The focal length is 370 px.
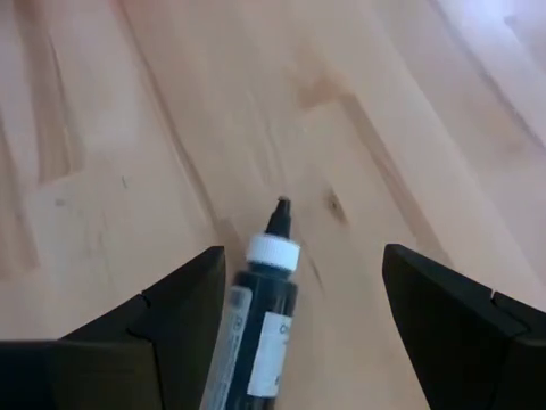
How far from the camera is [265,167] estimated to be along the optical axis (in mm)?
234

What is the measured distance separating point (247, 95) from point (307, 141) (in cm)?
5.2

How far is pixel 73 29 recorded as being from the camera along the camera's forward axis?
0.260 meters

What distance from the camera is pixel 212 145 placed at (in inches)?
9.34

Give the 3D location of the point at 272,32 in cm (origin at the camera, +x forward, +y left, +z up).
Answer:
(26.3, 0.0, 12.3)

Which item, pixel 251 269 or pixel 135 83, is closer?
pixel 251 269

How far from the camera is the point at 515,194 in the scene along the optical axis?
0.759ft

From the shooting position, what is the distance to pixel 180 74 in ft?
0.825

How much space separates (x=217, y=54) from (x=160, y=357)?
23.6 centimetres

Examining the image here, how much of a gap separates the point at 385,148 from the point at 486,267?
94 millimetres

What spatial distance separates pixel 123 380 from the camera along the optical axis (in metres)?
0.049

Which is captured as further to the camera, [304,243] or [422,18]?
[422,18]

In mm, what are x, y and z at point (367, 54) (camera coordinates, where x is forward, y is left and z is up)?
(259, -67, 106)

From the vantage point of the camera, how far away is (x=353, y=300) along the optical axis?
0.212 m

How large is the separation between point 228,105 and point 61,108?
10.8 centimetres

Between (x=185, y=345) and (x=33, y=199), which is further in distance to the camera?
(x=33, y=199)

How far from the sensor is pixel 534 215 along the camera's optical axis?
0.746ft
